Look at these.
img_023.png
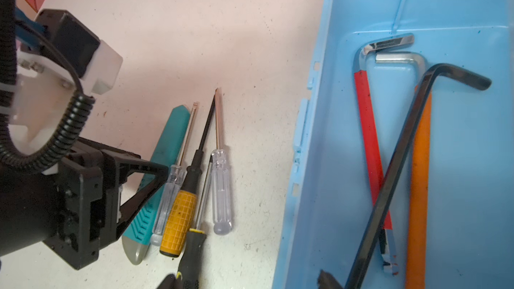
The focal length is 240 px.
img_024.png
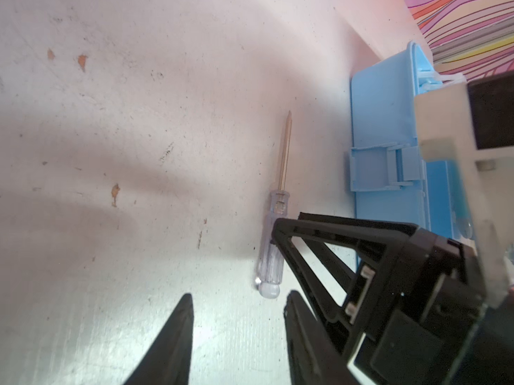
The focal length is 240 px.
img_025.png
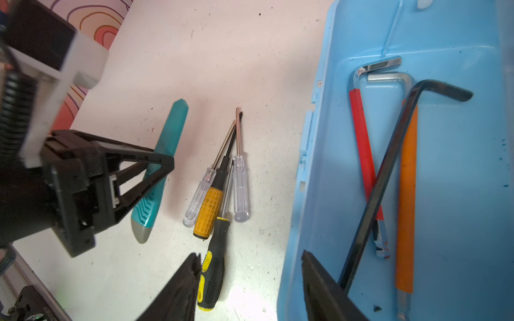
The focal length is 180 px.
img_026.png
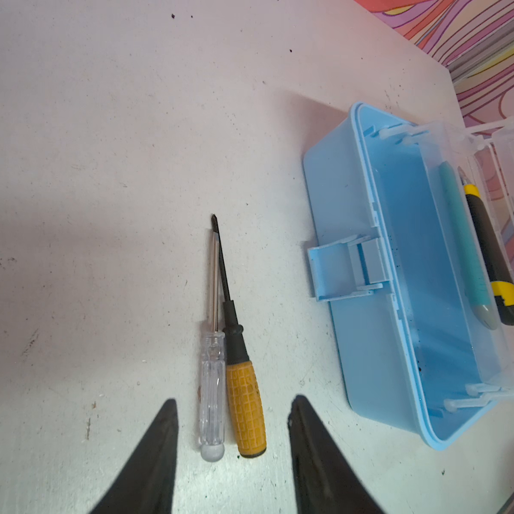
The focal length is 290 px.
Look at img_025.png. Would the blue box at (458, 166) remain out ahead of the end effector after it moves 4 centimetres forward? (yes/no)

yes

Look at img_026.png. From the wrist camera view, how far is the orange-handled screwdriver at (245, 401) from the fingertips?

The orange-handled screwdriver at (245, 401) is 10.8 centimetres away.

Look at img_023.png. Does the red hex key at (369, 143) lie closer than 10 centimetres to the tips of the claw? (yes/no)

no

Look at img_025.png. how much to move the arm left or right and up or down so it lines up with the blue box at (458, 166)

Correction is 18.1 centimetres to the right and 1.5 centimetres up.

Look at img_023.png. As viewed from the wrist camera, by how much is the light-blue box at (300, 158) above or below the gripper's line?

Moving 1.5 centimetres up aligns it.

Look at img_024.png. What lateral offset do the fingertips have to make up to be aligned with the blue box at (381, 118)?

Just about 16.7 centimetres to the right.

